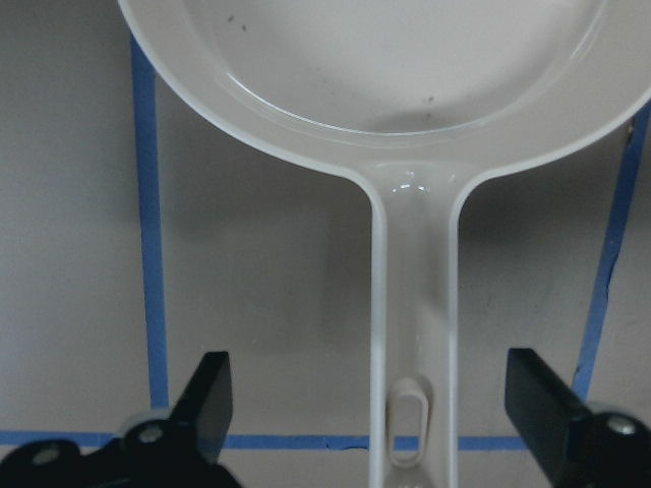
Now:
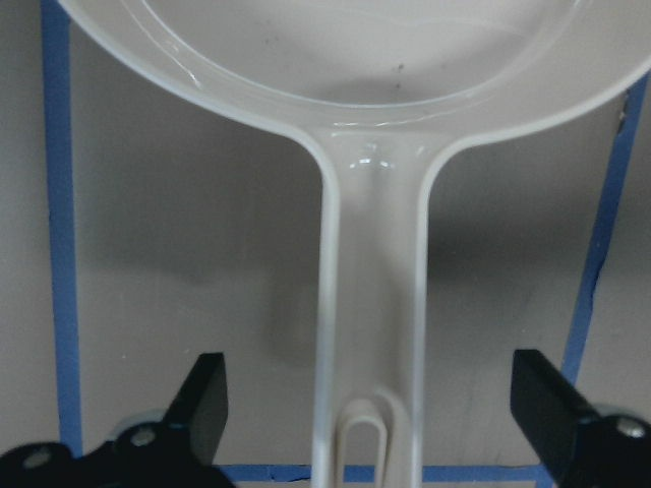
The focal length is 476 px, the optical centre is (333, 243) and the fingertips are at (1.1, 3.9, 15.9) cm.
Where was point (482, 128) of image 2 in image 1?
[501, 159]
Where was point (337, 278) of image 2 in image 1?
[386, 285]
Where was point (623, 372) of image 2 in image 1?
[638, 354]
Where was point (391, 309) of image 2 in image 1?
[427, 309]
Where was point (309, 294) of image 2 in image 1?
[359, 292]
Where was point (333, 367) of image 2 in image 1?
[384, 354]
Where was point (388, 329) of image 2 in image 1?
[425, 325]
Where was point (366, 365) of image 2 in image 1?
[408, 354]
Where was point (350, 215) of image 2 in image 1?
[394, 232]
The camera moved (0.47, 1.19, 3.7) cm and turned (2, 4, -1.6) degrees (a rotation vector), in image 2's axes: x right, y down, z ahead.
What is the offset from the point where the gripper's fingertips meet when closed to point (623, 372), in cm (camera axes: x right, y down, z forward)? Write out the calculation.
In image 1: (638, 354)
Lens distortion: small
Corrected for the turn = (638, 354) rotated by (-2, -4, 1.6) degrees = (592, 375)
Disparity in x = 592 - 623 = -31 px
Pixels from centre = 592 - 333 = 259 px
Depth = (focal length * move right - pixels from centre * move ahead) / disparity = (476 * 0.47 - 259 * 3.7) / (-31) = (223.72 - 958.3) / (-31) = -734.58 / (-31) = 23.7 cm
Right of the camera = (x - centre x) * depth / focal length = (623 - 333) * 23.7 / 476 = 14.4 cm
Down from the camera = (y - centre y) * depth / focal length = (372 - 243) * 23.7 / 476 = 6.4 cm
From the fingertips = (right, down, depth) - fingertips = (14.4, 6.4, 23.7) - (1.1, 3.9, 15.9) = (13.3, 2.5, 7.8) cm
Between the fingers? no
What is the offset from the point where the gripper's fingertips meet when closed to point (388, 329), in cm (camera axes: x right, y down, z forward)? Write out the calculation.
In image 1: (425, 325)
Lens distortion: small, but the shift is too small to rely on once the turn is undone
Estimated depth: about 16.9 cm
Right of the camera = (x - centre x) * depth / focal length = (388 - 333) * 16.9 / 476 = 2.0 cm
Down from the camera = (y - centre y) * depth / focal length = (329 - 243) * 16.9 / 476 = 3.1 cm
From the fingertips = (right, down, depth) - fingertips = (2.0, 3.1, 16.9) - (1.1, 3.9, 15.9) = (0.9, -0.8, 1.0) cm
Between the fingers? maybe
